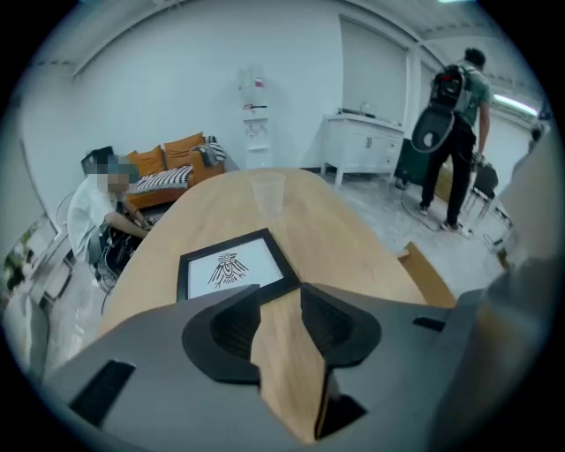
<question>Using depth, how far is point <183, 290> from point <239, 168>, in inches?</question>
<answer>66.3 in</answer>
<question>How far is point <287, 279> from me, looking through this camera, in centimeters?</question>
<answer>15.1 cm</answer>
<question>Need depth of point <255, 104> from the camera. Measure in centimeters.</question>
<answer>100.1 cm</answer>
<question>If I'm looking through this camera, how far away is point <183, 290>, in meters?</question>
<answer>0.136 m</answer>
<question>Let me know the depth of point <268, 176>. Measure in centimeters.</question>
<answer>26.7 cm</answer>
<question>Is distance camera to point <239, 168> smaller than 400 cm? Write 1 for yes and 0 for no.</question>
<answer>1</answer>
